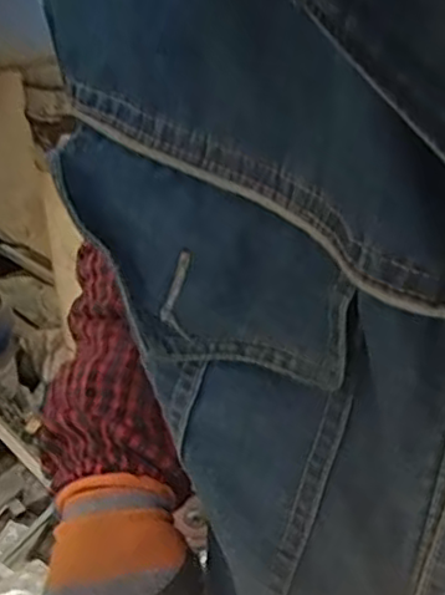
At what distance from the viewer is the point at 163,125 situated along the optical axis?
0.285 m

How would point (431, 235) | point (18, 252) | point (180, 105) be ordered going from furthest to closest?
point (18, 252), point (180, 105), point (431, 235)

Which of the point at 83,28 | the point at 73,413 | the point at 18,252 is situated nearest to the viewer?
the point at 83,28

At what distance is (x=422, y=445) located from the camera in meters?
0.244

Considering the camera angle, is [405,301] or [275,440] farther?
[275,440]

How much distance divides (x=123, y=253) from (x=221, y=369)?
0.055 meters

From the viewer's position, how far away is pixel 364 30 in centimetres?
19.7

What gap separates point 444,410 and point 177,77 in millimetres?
140

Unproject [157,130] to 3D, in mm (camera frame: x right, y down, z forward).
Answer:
(-23, -57, 286)

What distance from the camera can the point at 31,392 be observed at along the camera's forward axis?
78.76 inches

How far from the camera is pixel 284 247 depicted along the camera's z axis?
271 millimetres

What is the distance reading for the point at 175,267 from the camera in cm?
28.4

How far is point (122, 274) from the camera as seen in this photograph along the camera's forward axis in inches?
11.51

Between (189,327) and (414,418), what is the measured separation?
0.088m

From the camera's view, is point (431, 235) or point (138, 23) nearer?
point (431, 235)

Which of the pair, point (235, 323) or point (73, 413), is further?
point (73, 413)

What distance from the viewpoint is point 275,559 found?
282mm

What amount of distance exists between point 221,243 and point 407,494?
10.6cm

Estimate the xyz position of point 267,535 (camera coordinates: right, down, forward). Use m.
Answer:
(0.017, 0.088, 0.284)

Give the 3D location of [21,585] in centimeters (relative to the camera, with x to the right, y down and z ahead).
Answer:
(-18.3, 26.1, 68.7)

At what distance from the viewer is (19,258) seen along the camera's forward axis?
2561mm

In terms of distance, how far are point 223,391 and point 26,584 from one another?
1.621 feet

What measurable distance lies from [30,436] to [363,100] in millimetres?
1791
